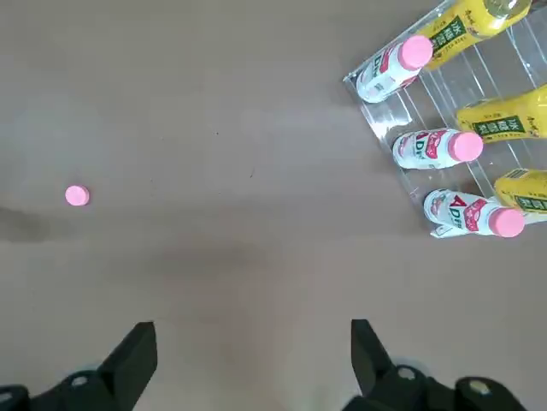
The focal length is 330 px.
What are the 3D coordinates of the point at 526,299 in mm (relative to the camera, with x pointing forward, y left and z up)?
(661, -507, -186)

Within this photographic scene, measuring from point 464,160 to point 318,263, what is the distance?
1.059ft

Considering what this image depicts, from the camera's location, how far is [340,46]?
596 millimetres

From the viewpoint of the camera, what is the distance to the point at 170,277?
656 millimetres

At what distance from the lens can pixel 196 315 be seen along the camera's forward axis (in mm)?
667

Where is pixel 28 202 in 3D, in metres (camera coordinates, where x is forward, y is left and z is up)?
(0.635, 0.476, 0.009)

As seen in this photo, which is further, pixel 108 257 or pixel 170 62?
pixel 108 257

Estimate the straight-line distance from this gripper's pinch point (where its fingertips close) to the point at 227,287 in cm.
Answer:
52.1

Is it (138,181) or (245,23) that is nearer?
(245,23)

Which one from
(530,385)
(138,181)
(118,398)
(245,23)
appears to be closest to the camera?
(118,398)

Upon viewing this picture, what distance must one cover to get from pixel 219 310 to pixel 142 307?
15.5 centimetres

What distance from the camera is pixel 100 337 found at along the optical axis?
2.209ft

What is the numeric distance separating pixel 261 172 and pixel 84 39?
40.0 centimetres

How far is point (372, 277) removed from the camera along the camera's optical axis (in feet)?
2.151

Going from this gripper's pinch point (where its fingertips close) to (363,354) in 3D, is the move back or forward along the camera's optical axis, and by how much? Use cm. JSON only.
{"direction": "back", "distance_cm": 4.1}

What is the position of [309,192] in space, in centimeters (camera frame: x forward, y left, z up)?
(63.3, -6.7, 2.8)

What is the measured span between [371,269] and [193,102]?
0.467 metres

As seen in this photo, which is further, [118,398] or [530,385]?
[530,385]

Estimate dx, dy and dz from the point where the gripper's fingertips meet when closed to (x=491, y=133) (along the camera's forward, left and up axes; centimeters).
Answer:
(30.6, -31.2, 15.8)

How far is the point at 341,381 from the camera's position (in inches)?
27.02

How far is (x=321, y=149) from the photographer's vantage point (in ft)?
2.038

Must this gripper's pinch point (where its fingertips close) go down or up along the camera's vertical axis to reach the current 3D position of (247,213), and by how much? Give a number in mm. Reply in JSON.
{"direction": "up", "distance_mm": 42}

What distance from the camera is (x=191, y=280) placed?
0.657m

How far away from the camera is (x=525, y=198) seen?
1.534ft

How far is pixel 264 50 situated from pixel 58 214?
19.76 inches

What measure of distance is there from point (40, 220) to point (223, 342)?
1.423ft

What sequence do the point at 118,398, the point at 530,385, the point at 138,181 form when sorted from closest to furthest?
the point at 118,398 < the point at 138,181 < the point at 530,385
